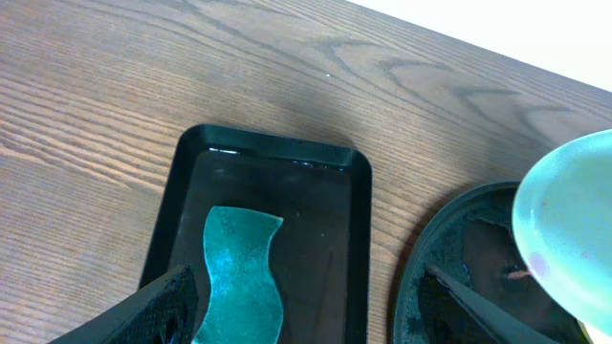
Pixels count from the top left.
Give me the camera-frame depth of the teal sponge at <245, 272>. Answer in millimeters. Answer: around 264 millimeters
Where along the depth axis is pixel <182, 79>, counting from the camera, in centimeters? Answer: around 35.4 centimeters
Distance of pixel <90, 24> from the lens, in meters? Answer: around 0.360 meters
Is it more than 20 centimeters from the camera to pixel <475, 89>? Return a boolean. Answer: true
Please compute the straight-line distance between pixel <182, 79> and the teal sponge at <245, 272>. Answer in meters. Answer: around 0.231 meters
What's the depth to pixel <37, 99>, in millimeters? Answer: around 317 millimeters
